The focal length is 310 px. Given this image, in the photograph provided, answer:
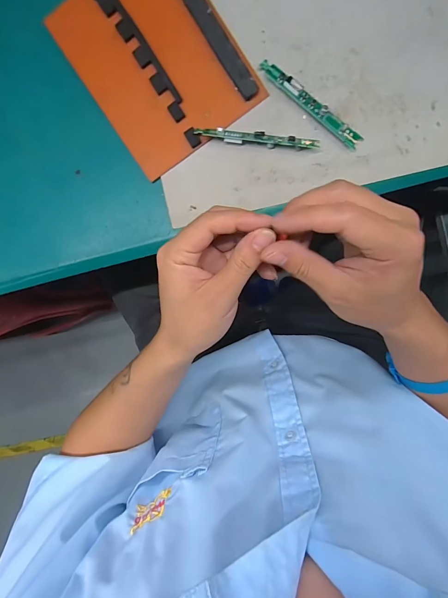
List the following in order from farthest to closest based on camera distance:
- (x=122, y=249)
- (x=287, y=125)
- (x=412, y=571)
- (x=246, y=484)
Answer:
(x=122, y=249)
(x=287, y=125)
(x=246, y=484)
(x=412, y=571)

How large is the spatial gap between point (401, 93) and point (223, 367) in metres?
0.344

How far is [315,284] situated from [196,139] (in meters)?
0.174

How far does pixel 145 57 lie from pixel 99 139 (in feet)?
0.270

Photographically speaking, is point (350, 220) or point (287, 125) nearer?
point (350, 220)

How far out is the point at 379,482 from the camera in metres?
0.240

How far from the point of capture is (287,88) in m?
0.268

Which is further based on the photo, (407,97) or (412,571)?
(407,97)

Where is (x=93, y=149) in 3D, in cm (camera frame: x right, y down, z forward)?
(-12.4, -14.2, 29.3)

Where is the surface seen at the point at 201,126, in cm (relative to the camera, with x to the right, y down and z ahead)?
(-2.0, -15.7, 28.2)

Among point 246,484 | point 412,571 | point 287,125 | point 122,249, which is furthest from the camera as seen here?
point 122,249

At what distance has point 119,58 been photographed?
277 mm

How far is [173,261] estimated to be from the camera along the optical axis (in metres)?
0.224

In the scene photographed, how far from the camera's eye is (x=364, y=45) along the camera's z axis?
0.861ft

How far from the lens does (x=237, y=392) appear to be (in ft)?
1.190

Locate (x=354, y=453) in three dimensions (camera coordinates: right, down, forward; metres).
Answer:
(0.114, 0.136, 0.271)

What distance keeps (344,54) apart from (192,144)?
0.151 meters

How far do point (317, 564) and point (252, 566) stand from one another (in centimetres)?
4.5

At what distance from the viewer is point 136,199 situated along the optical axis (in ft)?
0.976

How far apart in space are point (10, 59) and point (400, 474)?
1.640 ft

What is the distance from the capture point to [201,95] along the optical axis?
0.278 meters

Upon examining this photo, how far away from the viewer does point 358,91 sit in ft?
0.875
